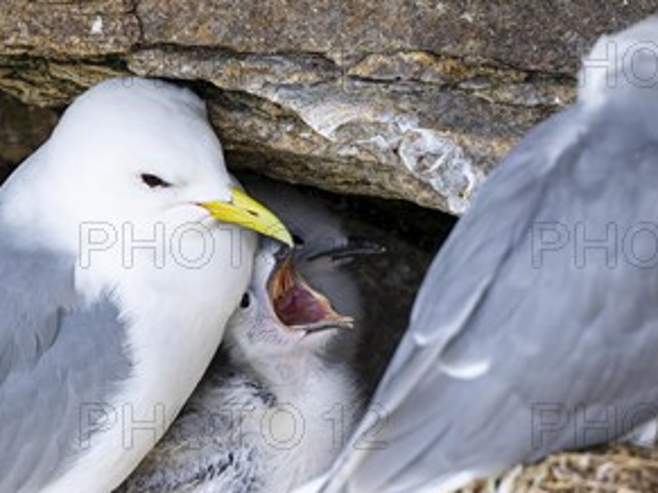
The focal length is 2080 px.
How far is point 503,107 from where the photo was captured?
3773mm

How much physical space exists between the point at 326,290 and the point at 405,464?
1164 mm

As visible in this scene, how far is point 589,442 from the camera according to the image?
10.6ft

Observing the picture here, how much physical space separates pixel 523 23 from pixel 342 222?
94cm

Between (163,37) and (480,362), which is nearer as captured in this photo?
(480,362)

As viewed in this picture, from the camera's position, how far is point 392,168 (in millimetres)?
3897

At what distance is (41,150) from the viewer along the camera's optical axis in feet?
12.9

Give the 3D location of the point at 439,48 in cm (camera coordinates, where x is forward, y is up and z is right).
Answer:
(364, 35, 19)

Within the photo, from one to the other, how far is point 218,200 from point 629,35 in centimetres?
80

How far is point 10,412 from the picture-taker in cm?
370

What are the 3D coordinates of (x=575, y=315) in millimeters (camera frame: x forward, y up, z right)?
(3193, -106, 378)

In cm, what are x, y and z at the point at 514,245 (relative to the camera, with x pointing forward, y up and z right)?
(327, 0, 29)

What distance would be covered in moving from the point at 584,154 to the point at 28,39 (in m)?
1.10

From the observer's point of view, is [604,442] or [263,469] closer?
[604,442]

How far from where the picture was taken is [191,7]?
3726mm

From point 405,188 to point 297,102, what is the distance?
308mm

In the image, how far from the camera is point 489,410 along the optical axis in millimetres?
3175

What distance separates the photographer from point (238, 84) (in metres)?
3.81

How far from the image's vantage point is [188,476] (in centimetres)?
406

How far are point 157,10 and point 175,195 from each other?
0.33m

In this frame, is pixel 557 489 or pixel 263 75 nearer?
pixel 557 489
